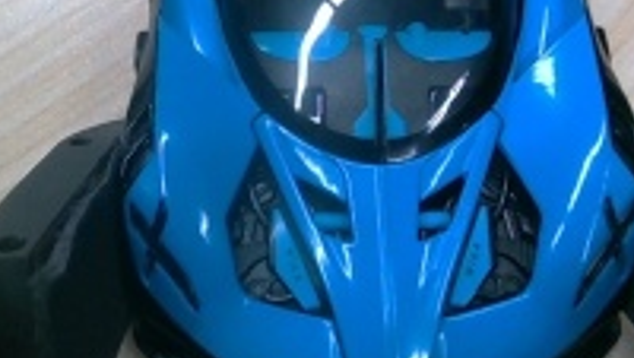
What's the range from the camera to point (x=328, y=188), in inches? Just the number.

3.1

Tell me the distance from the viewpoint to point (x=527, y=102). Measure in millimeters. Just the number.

82

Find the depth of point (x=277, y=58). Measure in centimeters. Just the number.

8.4

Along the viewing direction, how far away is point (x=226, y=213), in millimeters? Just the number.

77

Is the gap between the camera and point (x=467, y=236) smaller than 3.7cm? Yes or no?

No

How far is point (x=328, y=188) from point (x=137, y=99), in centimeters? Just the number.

2.6

